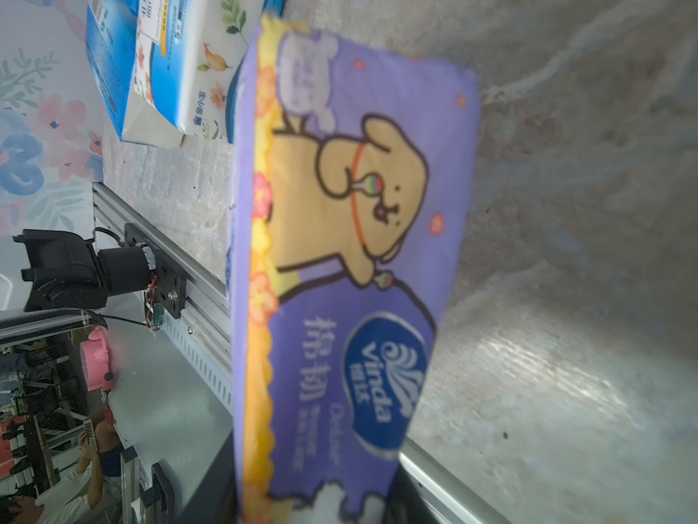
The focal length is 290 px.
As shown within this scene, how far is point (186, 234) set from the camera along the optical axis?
0.351 metres

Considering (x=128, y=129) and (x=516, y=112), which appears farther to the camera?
(x=128, y=129)

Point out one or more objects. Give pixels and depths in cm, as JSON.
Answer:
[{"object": "lilac pack", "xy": [347, 272], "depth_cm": 5.2}]

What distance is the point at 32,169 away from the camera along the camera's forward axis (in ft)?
1.558

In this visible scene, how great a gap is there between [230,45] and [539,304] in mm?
247

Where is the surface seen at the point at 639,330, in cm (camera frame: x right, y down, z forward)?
(12.1, 2.7, 14.1)

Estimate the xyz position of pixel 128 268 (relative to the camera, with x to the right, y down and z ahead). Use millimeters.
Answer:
(-306, 8, 370)

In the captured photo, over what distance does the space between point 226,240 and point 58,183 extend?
1.653 feet

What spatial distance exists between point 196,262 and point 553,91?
1.181ft

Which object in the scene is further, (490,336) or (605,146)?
(490,336)

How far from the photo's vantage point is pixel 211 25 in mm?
187

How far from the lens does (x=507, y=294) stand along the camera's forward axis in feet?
0.542

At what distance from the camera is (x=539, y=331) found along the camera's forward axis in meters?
0.160

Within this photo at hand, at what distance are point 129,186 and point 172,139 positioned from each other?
19.9 cm

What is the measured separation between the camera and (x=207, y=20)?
18.4cm

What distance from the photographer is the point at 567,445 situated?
0.161m

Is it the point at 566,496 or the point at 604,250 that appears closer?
the point at 604,250

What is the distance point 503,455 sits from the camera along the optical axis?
0.583 ft
